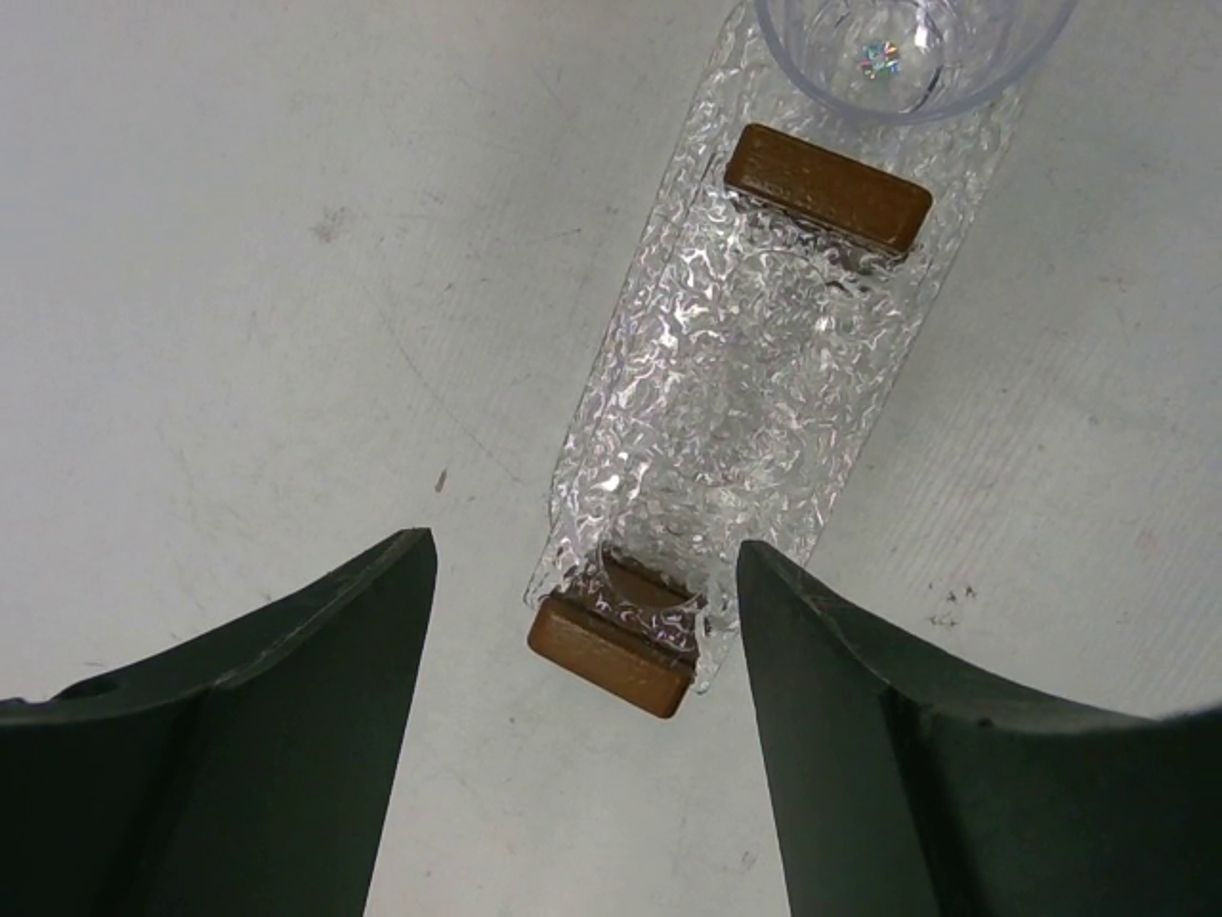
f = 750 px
Teleop here, how wide is the brown block at pixel x=821, y=186 so I can set the jaws? Use a full sentence.
Answer:
The real width of the brown block at pixel x=821, y=186 is roughly 0.020 meters.
What's the depth of the brown block at pixel x=821, y=186 in this frame? Use a full sentence.
Answer:
From the viewpoint of this photo, the brown block at pixel x=821, y=186 is 0.218 meters away.
Next: overall length of the brown block at pixel x=821, y=186. Use a full sentence.
Answer:
At full length, the brown block at pixel x=821, y=186 measures close to 0.058 meters.
